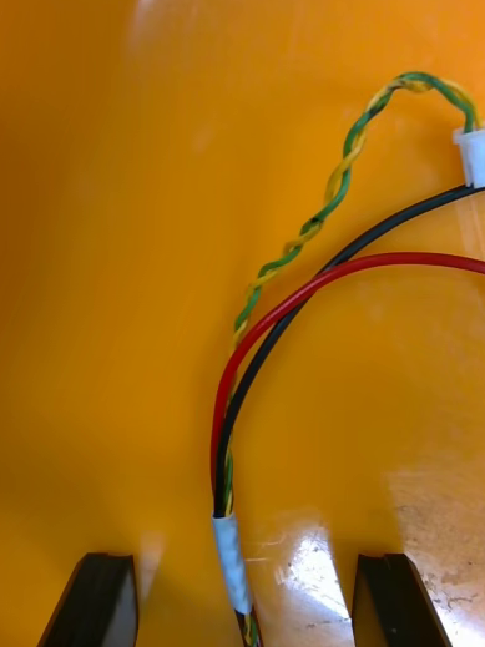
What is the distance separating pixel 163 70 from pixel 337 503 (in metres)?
0.082

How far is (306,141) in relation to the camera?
7.8 cm

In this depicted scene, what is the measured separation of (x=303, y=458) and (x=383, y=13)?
0.075 meters

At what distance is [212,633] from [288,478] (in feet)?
0.138

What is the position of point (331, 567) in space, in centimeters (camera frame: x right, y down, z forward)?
(1.8, 5.0, 10.0)

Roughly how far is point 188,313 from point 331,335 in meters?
0.025

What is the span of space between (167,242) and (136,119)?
0.020 m

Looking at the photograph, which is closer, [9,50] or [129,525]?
[9,50]

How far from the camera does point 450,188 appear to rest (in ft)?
0.260

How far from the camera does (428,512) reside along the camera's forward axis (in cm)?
9.6

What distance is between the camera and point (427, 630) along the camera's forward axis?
8.0cm

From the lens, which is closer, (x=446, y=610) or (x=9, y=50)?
(x=9, y=50)

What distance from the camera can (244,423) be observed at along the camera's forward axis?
0.091 meters

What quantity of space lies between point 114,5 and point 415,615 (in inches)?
4.31

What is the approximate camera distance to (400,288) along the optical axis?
0.084 m

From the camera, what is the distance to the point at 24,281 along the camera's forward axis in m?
0.085

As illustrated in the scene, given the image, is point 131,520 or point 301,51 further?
point 131,520

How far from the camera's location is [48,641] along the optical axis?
7.9cm

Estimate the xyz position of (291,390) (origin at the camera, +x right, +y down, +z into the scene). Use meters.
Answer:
(0.009, 0.012, 0.089)

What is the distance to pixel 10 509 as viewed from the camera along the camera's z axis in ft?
0.320

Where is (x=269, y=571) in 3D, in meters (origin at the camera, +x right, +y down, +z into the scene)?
(0.006, 0.051, 0.100)
